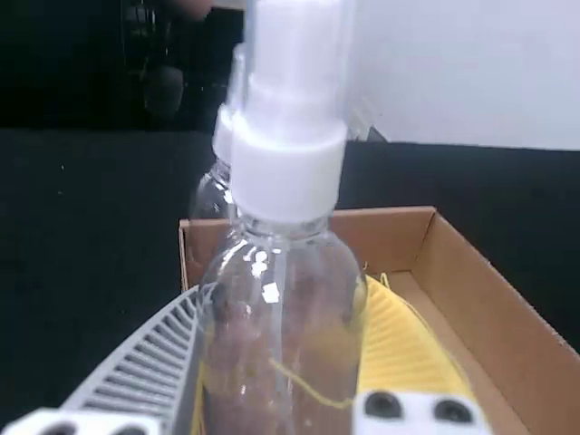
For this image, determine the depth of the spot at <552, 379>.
~19.5 cm

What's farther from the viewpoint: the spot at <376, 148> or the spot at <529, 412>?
The spot at <376, 148>

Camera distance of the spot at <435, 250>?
~26.4 cm

